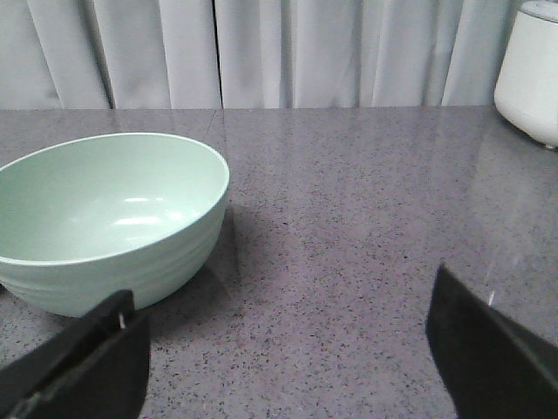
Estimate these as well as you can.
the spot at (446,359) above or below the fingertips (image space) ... below
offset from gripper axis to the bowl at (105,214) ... 17.5 centimetres left, 9.3 centimetres down
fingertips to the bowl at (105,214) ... 35.7 centimetres
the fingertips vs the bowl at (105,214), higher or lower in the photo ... lower
